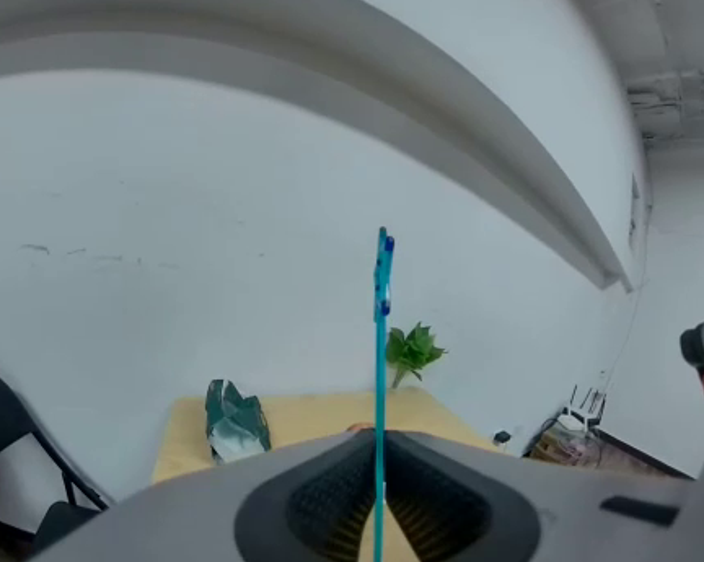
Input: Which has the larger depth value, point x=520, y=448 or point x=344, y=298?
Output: It would be point x=520, y=448.
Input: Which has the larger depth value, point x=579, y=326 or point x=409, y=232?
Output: It would be point x=579, y=326.
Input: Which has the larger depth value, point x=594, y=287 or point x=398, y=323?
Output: It would be point x=594, y=287.
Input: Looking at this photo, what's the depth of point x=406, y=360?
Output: The depth is 0.584 m.
